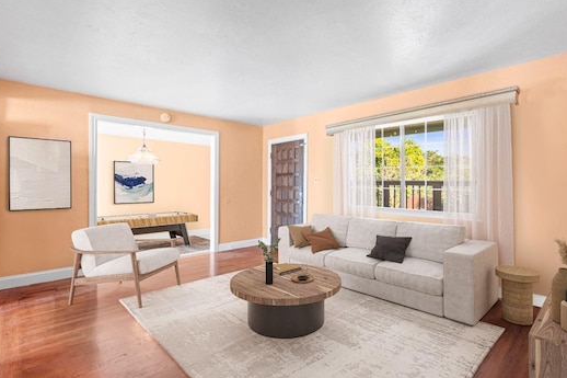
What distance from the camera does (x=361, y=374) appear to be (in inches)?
76.0

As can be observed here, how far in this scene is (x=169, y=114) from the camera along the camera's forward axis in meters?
5.17

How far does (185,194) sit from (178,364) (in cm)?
609

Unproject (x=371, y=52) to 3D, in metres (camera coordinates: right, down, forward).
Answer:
(0.88, -1.35, 2.87)

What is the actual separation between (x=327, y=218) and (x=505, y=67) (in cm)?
282

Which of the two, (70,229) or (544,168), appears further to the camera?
(70,229)

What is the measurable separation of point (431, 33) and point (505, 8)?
0.52 meters

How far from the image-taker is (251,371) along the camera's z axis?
2000mm

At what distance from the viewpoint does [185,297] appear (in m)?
3.38

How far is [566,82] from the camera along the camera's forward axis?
2763 millimetres

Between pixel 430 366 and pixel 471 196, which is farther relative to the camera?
pixel 471 196

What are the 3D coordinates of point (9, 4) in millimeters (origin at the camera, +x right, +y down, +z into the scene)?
(-2002, -1349, 2284)

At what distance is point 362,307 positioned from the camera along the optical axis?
296cm

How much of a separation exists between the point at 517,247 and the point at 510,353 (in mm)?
1419

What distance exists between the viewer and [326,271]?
2957 millimetres

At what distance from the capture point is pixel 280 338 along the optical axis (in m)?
2.41

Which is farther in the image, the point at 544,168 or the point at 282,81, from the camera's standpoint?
the point at 282,81

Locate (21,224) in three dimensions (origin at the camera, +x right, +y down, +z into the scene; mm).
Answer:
(-3377, 458, 3993)

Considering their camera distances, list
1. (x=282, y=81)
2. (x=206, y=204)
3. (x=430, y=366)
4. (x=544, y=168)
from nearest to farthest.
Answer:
1. (x=430, y=366)
2. (x=544, y=168)
3. (x=282, y=81)
4. (x=206, y=204)

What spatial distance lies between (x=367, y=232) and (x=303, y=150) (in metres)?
2.30

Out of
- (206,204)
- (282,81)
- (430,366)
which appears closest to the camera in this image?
(430,366)

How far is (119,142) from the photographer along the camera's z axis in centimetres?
703

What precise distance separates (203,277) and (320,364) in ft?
8.23
